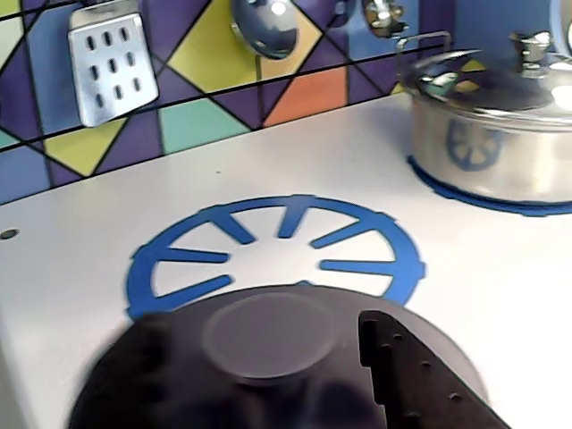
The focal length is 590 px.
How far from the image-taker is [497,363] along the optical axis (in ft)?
0.483

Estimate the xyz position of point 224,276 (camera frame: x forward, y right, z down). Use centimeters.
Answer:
(19.3, -2.7, 2.2)

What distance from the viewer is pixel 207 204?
9.65 inches

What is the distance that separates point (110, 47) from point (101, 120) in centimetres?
3.2

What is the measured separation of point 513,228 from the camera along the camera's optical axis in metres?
0.212

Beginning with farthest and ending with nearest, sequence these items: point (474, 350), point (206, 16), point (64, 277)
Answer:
point (206, 16), point (64, 277), point (474, 350)

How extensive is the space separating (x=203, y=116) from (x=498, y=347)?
0.201m

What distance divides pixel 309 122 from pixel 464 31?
0.442ft

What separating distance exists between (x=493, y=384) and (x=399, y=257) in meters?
0.065

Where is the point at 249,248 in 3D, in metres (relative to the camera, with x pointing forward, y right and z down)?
(0.208, -0.020, 0.013)

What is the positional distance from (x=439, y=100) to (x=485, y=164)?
3.0 cm

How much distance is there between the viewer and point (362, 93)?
360mm

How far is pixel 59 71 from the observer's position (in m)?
0.251

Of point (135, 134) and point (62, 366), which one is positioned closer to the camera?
point (62, 366)

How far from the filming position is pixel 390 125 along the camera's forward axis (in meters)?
0.324

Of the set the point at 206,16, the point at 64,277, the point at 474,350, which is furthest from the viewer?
the point at 206,16

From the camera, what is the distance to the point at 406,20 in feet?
1.177

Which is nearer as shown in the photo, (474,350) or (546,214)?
(474,350)

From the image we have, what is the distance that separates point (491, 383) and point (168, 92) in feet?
0.687

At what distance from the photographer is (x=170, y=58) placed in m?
0.279

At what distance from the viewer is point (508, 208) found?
22.7 centimetres

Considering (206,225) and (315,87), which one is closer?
(206,225)

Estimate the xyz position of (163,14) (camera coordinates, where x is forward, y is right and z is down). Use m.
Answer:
(0.268, -0.067, -0.092)
